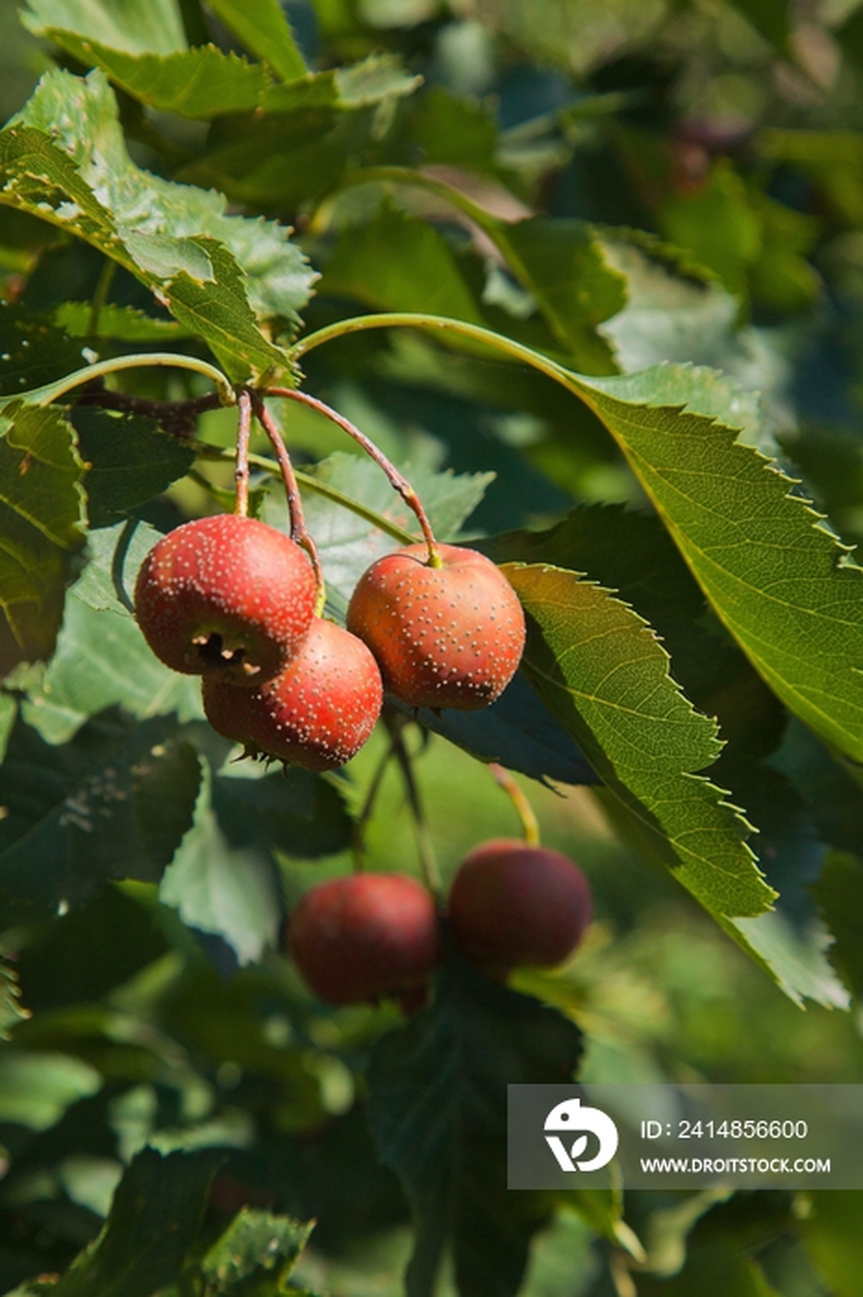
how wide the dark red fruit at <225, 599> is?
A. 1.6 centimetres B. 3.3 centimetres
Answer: A
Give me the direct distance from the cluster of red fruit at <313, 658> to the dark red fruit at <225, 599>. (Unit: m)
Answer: 0.013 metres
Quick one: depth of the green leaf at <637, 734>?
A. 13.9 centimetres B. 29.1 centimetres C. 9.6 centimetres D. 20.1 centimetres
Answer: D
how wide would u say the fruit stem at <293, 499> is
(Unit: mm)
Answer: 1 millimetre
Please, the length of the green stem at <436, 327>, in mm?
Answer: 30 millimetres
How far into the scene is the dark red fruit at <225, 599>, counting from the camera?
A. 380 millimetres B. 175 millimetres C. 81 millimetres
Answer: B
